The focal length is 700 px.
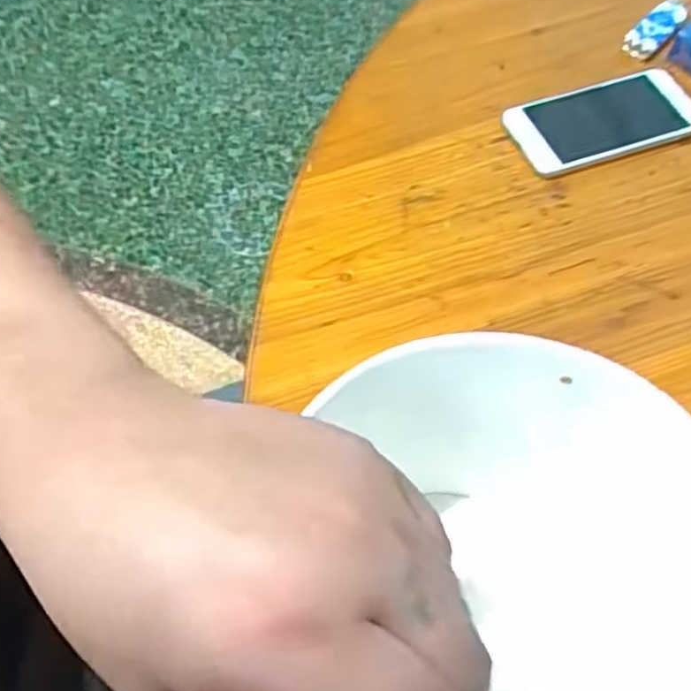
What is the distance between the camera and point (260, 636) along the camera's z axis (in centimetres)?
14.6

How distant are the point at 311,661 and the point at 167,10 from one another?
1940 millimetres

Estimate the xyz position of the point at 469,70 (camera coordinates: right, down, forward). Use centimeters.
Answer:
(9.1, -20.2, 54.8)

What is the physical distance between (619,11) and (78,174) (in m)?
1.218

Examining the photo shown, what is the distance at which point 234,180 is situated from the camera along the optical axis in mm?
1516

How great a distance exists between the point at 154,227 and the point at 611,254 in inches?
45.72

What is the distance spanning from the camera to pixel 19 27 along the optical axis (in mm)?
1739

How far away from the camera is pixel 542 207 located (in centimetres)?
48.2

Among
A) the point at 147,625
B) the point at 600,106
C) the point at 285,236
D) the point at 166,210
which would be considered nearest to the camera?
the point at 147,625

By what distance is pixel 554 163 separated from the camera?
19.63 inches

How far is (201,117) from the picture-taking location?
163.0 centimetres

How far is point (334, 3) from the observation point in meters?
1.825

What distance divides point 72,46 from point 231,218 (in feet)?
2.177

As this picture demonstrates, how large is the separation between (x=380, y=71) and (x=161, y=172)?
3.557ft

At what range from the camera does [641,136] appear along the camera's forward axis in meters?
0.513

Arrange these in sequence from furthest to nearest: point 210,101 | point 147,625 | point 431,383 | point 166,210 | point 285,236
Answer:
point 210,101 → point 166,210 → point 285,236 → point 431,383 → point 147,625

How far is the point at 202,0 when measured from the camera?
1.857m

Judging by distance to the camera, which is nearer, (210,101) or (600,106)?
(600,106)

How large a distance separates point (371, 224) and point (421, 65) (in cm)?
15.8

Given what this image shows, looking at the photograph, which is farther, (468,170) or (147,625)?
(468,170)

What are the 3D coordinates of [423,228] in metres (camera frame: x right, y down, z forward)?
(0.050, -0.075, 0.471)

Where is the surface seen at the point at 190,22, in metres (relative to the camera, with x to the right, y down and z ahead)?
(-0.382, -0.783, 1.793)

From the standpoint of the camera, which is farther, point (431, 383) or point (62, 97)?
point (62, 97)
